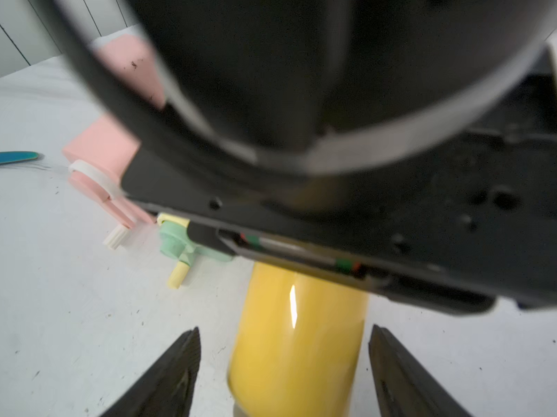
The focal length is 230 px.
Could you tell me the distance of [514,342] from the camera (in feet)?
0.63

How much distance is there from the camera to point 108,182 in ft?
0.57

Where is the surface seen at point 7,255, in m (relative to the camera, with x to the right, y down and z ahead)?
(-0.228, 0.037, 0.202)

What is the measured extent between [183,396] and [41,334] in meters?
0.17

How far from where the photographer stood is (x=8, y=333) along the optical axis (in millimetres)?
173

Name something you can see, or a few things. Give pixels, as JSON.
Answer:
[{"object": "yellow pencil sharpener", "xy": [284, 378]}]

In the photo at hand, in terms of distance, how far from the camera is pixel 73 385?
160 mm

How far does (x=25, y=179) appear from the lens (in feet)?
0.79

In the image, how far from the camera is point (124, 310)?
18.6cm

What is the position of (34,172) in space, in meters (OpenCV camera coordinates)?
(-0.252, -0.035, 0.248)

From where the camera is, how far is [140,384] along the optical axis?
6.8cm

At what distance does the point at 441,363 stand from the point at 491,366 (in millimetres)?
42

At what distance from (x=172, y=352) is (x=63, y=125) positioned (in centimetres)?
33.2

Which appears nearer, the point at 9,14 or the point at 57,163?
the point at 57,163

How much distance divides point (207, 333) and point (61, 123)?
29.6 cm

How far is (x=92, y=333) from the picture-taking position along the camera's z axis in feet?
0.58

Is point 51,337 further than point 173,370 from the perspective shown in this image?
Yes

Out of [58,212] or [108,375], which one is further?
[58,212]
